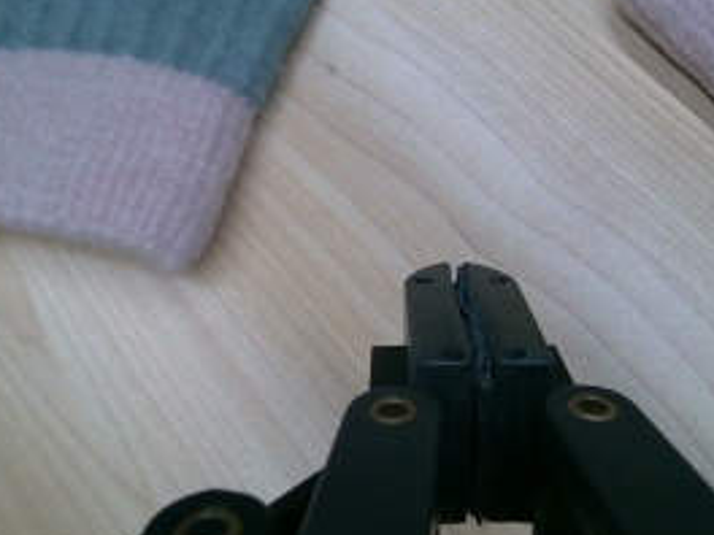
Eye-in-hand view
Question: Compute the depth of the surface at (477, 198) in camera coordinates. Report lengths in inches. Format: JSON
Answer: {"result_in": 6.4}

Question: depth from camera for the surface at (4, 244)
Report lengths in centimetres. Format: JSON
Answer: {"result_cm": 17.5}

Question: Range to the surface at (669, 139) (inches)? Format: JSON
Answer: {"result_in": 6.3}

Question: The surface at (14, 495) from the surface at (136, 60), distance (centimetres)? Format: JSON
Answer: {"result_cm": 12.3}

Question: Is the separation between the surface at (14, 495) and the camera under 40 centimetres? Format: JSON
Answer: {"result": true}

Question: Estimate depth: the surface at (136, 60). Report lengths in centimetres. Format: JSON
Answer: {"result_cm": 17.8}

